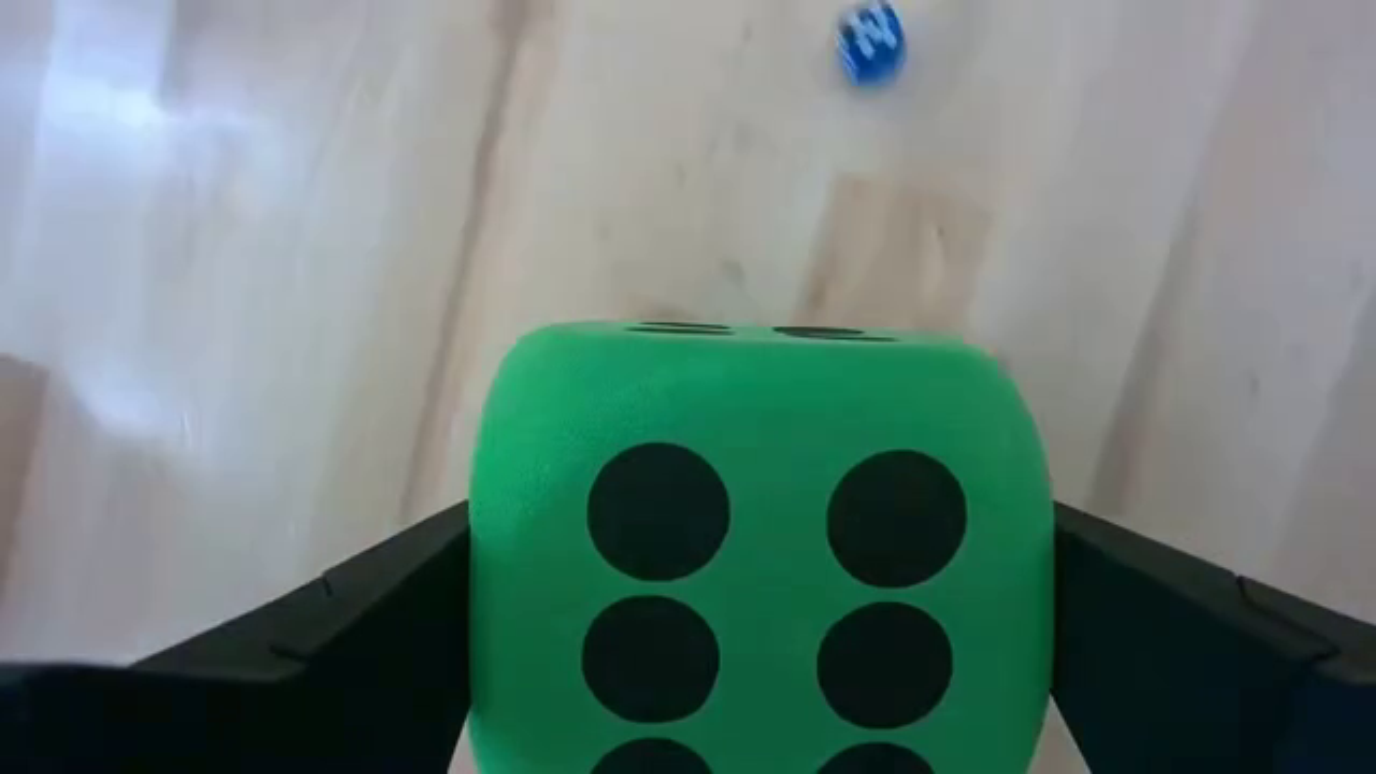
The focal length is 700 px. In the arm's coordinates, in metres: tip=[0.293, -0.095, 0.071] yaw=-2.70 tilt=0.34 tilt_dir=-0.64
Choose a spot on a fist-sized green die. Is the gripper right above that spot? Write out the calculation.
Fist-sized green die: pixel (764, 560)
Where the gripper would land: (758, 515)
Error right in the picture: about 0.003 m
Error up in the picture: about 0.001 m
Picture right, in the arm's axes = (cos(yaw), sin(yaw)) = (cos(-2.70), sin(-2.70)) = (-0.904, -0.427)
Picture up, in the arm's axes = (-sin(yaw), cos(yaw)) = (0.427, -0.904)
Move = error right * picture right + error up * picture up = 0.003 * (-0.904, -0.427) + 0.001 * (0.427, -0.904) = (-0.002, -0.002) m
Goal = tip + move = (0.293, -0.095) + (-0.002, -0.002) = (0.291, -0.097) m
Length of the move = sqrt((-0.002)^2 + (-0.002)^2) = 0.003 m
Lined up (within 0.02 m)? 0.003 < 0.02, so yes
